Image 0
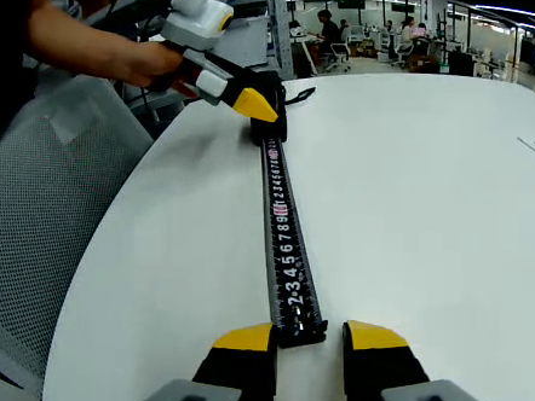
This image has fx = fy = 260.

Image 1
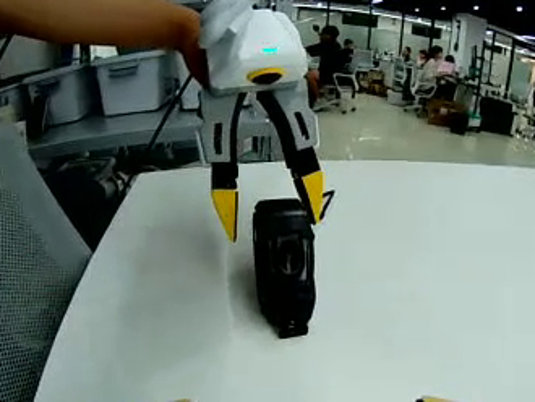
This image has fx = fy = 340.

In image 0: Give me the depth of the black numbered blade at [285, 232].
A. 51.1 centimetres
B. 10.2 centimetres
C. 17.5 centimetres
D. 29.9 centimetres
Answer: C
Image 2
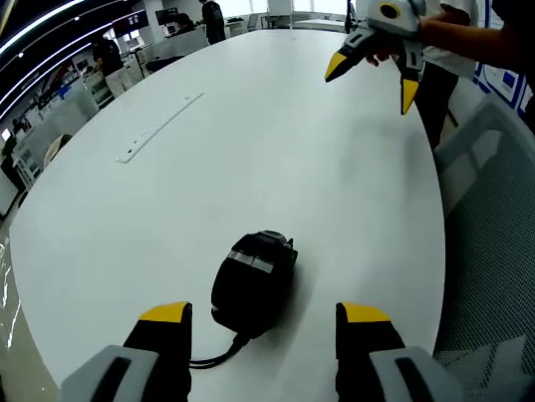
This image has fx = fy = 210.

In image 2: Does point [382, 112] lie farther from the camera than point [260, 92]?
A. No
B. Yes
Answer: A
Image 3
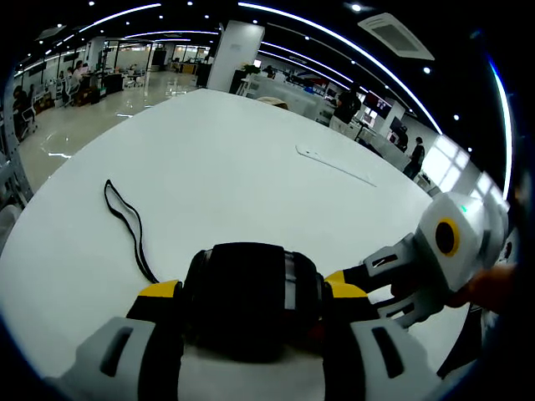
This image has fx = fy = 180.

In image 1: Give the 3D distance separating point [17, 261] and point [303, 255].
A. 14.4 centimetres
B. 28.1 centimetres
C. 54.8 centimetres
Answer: B
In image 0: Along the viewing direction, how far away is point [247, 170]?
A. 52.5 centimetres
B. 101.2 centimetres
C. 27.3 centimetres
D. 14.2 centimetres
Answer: C
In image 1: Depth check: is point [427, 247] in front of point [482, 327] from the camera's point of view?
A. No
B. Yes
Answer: A
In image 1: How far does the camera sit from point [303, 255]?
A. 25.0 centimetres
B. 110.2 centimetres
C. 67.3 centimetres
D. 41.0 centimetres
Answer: A
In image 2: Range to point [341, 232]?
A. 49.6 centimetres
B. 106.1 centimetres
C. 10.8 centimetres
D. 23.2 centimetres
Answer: D
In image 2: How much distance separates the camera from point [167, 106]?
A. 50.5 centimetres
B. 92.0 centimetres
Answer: A
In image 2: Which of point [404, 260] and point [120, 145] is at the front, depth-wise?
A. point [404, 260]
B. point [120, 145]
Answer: A
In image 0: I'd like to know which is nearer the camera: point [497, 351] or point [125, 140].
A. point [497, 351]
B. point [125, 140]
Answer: A
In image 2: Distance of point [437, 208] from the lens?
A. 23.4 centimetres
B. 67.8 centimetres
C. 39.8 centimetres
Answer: A
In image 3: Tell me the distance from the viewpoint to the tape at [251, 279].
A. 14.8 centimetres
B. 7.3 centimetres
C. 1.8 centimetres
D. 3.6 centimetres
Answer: B
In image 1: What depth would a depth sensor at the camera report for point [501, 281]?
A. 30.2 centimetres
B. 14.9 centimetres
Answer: A
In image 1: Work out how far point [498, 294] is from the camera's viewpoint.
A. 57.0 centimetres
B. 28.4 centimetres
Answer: B
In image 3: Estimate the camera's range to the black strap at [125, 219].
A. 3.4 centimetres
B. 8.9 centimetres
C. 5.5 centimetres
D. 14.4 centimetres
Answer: D
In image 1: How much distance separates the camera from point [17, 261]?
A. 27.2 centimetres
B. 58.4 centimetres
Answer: A
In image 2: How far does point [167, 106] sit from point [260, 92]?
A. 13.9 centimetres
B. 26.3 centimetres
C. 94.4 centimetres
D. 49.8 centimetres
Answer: B
